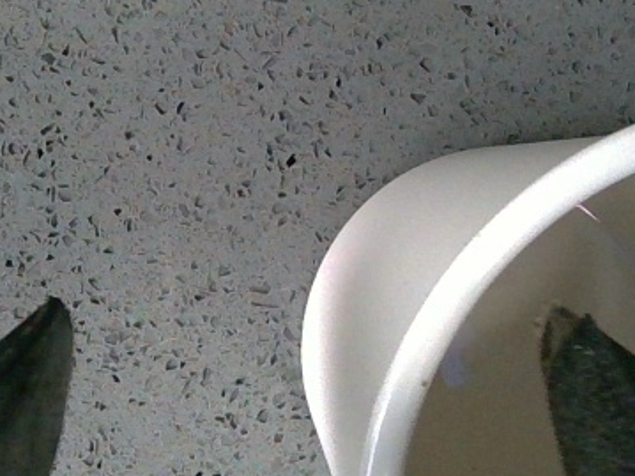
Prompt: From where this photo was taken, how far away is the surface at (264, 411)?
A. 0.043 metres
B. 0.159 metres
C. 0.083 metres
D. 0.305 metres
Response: B

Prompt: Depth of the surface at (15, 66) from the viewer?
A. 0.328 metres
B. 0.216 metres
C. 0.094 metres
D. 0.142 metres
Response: D

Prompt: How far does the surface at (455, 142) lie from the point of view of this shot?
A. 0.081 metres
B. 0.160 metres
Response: B

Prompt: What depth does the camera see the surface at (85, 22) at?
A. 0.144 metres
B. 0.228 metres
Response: A

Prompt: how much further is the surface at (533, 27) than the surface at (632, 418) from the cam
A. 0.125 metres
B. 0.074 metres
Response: B

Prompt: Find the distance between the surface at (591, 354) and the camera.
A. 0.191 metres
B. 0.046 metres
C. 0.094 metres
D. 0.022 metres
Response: C

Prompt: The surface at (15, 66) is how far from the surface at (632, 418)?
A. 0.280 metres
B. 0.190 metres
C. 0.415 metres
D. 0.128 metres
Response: D

